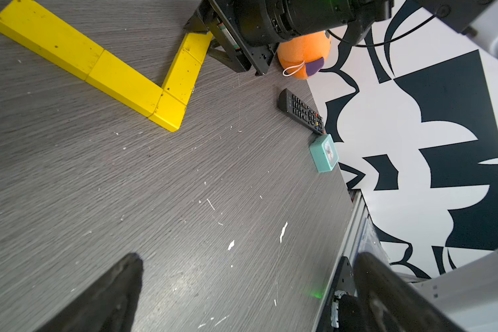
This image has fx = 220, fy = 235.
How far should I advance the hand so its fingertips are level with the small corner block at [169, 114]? about 16.0 cm
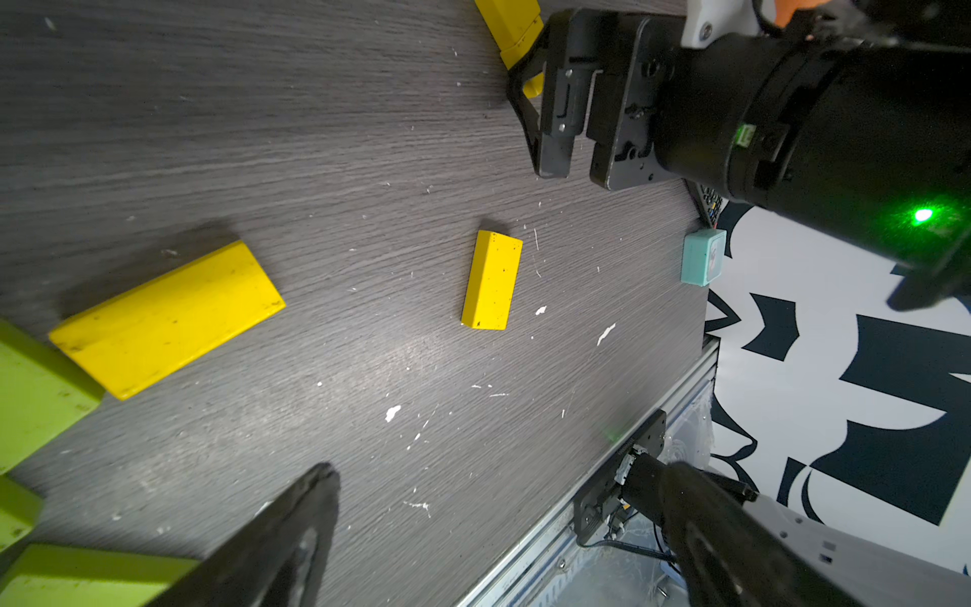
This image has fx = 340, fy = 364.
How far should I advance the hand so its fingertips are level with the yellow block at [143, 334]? about 4.0 cm
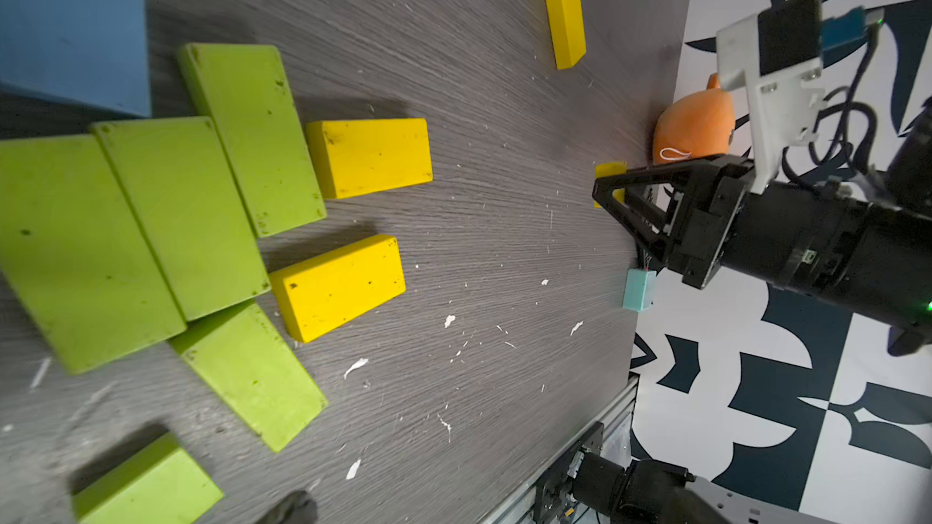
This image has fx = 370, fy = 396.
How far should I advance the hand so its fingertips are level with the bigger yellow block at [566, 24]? about 28.8 cm
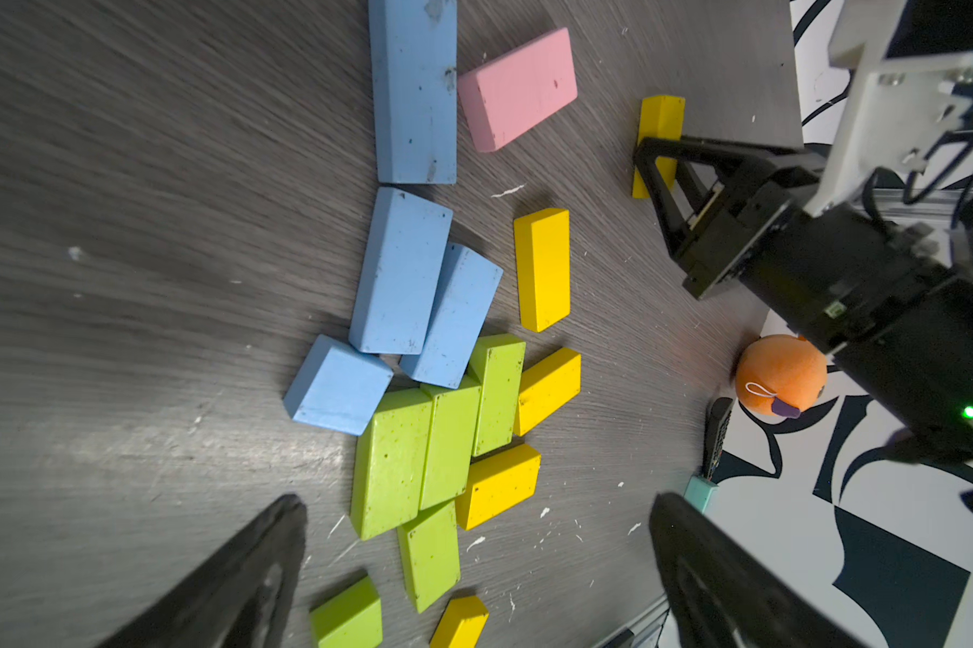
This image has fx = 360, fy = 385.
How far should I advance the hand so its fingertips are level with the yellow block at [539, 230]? about 12.8 cm
